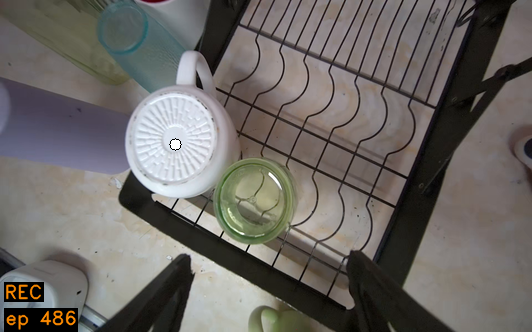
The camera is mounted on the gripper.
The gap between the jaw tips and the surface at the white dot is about 11.9 cm.
